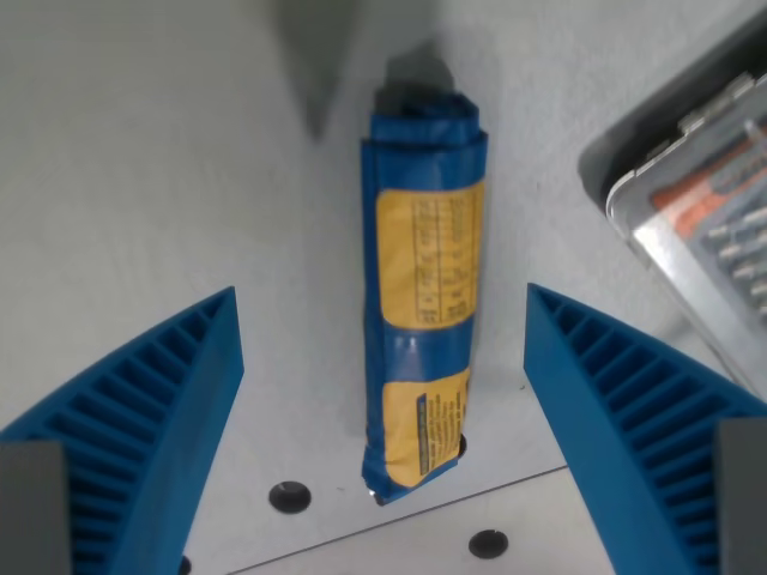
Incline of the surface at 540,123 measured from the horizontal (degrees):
0
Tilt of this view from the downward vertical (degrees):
27
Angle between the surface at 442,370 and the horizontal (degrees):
13
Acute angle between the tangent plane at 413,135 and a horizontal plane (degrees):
26
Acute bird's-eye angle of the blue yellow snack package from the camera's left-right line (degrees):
89
